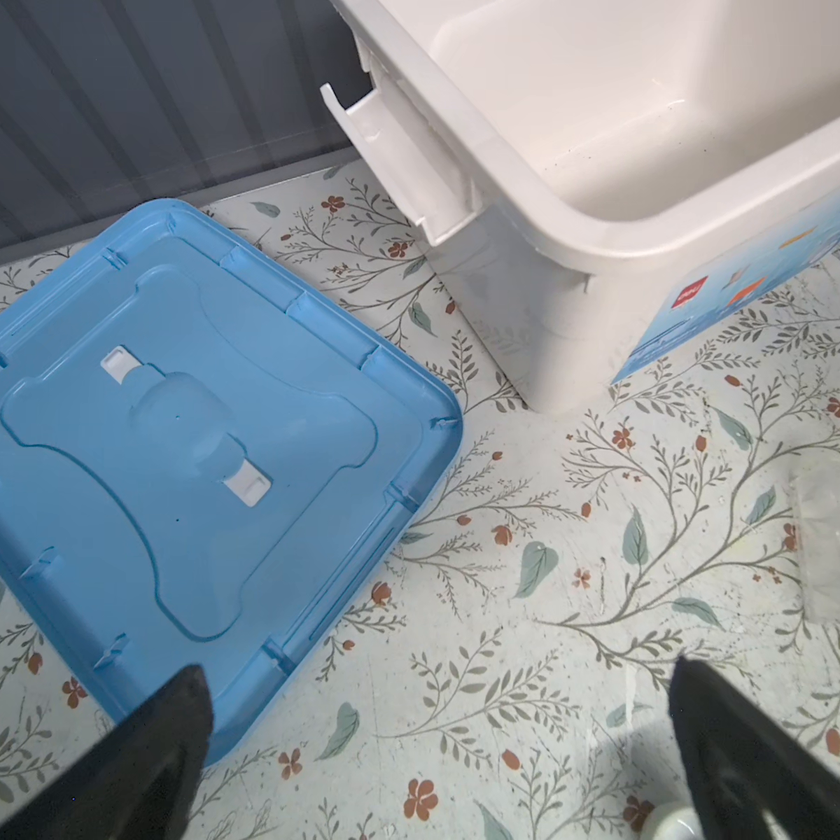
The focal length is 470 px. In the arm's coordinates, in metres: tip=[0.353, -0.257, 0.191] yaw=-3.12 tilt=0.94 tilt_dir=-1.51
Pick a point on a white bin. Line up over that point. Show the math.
White bin: pixel (624, 159)
Spot straight below the gripper: (457, 683)
Error right in the picture ≈ 0.150 m
Error up in the picture ≈ 0.362 m
Picture right, in the arm's axes = (cos(yaw), sin(yaw)) = (cos(-3.12), sin(-3.12)) = (-1.000, -0.022)
Picture up, in the arm's axes = (-sin(yaw), cos(yaw)) = (0.022, -1.000)
Move = error right * picture right + error up * picture up = 0.150 * (-1.000, -0.022) + 0.362 * (0.022, -1.000) = (-0.142, -0.365) m
Target = tip + move = (0.353, -0.257) + (-0.142, -0.365) = (0.211, -0.622) m
Length of the move = sqrt((-0.142)^2 + (-0.365)^2) = 0.392 m
Lined up to begin with (within 0.02 m)? 0.392 >= 0.02, so no
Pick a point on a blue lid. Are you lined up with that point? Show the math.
Blue lid: pixel (181, 447)
Spot straight below the gripper: (457, 683)
Error right in the picture ≈ -0.176 m
Error up in the picture ≈ 0.130 m
Picture right, in the arm's axes = (cos(yaw), sin(yaw)) = (cos(-3.12), sin(-3.12)) = (-1.000, -0.022)
Picture up, in the arm's axes = (-sin(yaw), cos(yaw)) = (0.022, -1.000)
Move = error right * picture right + error up * picture up = -0.176 * (-1.000, -0.022) + 0.130 * (0.022, -1.000) = (0.179, -0.126) m
Target = tip + move = (0.353, -0.257) + (0.179, -0.126) = (0.532, -0.383) m
Length of the move = sqrt(0.179^2 + (-0.126)^2) = 0.219 m
Lined up (within 0.02 m)? 0.219 >= 0.02, so no
